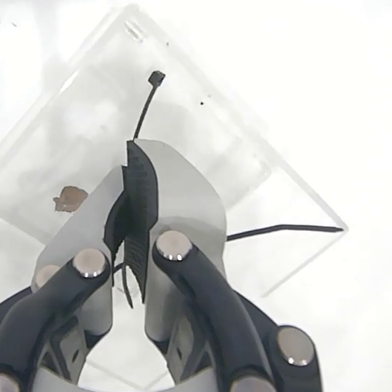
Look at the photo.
Depth-wise, the small brown scrap @ x=69, y=197 exceeds point x=58, y=22 by 3 cm.
Measured from the camera, point x=53, y=314 is 7 cm away.
The range from the camera to point x=231, y=379 is 7 cm.
Between point x=31, y=368 and point x=85, y=155, the one lying at greater depth is point x=85, y=155.
